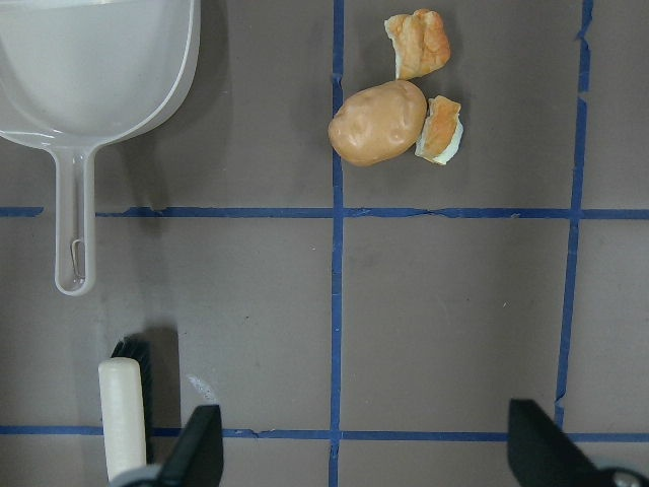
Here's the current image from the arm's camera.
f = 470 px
How deep is the brush handle at (120, 385) relative to the fingertips, in the gripper's pointing direction? Write numbers in words.
Twenty-eight centimetres
Say whether the cream dustpan is less than 20 centimetres from the pincer tips.
Nope
tool tip to the dustpan handle at (75, 162), in tool frame
Write numbers in words.
Left by twenty-three centimetres, up by ten centimetres and forward by twenty-six centimetres
Relative to where the hand is now, is the brush handle at (120, 385) left or right?
Left
